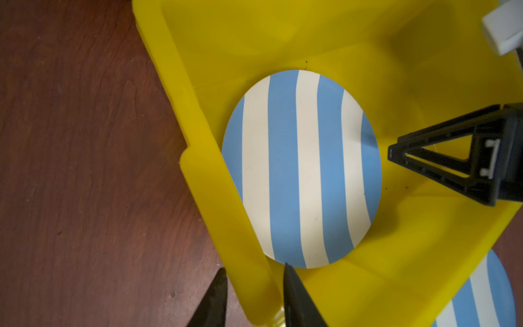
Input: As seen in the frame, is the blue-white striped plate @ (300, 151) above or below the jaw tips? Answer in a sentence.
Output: The blue-white striped plate @ (300, 151) appears above the jaw tips in the frame.
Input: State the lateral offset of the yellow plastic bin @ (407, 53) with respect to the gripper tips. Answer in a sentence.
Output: Lining my fingers up with the yellow plastic bin @ (407, 53) takes a sideways move of 9.1 inches right.
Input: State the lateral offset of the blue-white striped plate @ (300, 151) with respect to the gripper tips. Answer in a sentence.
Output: Lining my fingers up with the blue-white striped plate @ (300, 151) takes a sideways move of 1.9 inches right.
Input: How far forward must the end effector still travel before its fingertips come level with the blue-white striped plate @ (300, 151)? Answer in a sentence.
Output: Along where the gripper points, the separation between its tips and the blue-white striped plate @ (300, 151) is 4.9 inches.
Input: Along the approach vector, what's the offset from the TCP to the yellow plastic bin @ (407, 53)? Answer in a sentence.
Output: The remaining forward travel before the fingers are even with the yellow plastic bin @ (407, 53) is 10.0 inches.
